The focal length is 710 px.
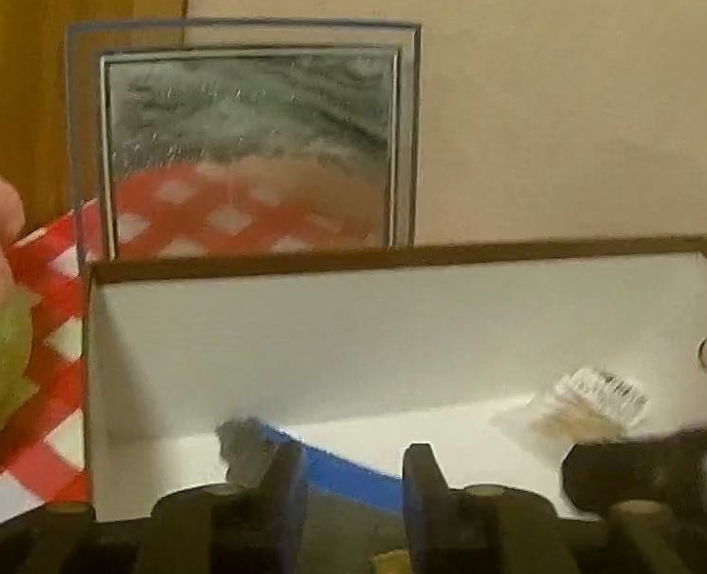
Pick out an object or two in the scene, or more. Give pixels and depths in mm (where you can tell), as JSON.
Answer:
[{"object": "checkered worktop", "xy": [17, 500]}, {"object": "box", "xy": [382, 339], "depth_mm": 353}, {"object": "red-checked counter", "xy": [36, 366]}]

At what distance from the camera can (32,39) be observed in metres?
0.412

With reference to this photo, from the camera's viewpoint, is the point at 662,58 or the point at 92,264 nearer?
the point at 92,264

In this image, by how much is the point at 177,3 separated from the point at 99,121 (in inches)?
8.11

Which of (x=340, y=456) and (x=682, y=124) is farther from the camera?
(x=682, y=124)

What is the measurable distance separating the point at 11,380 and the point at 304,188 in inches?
8.21

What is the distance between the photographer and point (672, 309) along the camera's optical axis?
401 mm

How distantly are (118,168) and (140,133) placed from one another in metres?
0.023

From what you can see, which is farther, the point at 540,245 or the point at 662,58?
the point at 662,58

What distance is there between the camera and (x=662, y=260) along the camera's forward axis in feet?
1.257

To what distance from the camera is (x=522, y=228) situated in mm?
492

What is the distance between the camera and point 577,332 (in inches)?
15.67

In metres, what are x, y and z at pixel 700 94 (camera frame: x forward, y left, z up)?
(0.388, -0.212, 0.118)

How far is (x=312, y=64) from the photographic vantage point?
1.350 ft

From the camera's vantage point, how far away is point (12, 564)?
0.079 meters

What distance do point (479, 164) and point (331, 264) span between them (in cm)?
21.1

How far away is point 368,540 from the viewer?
284 millimetres

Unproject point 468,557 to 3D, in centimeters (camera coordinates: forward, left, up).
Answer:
(9.3, -1.6, -3.7)
